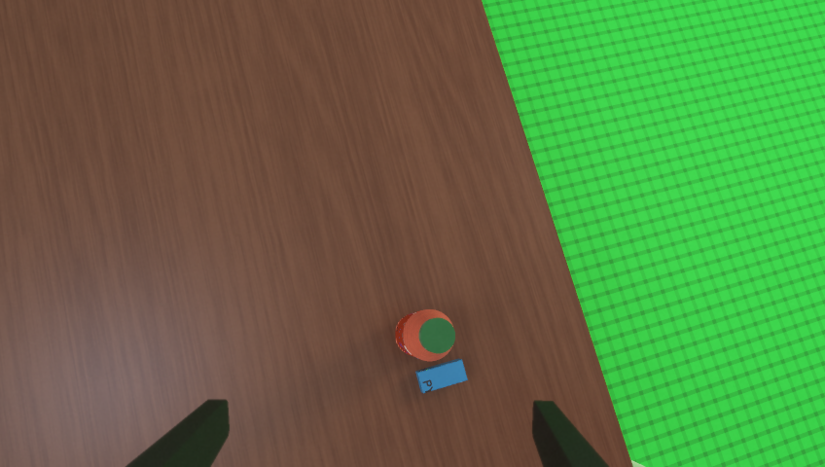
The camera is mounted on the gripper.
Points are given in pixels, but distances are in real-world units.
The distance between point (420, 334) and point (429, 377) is 5.6 inches.
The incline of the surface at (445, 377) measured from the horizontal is 0°.
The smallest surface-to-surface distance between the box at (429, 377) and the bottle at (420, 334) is 0.6 inches.
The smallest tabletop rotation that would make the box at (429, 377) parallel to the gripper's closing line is 15°.
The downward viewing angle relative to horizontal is 77°.
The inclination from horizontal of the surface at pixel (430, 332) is 0°.
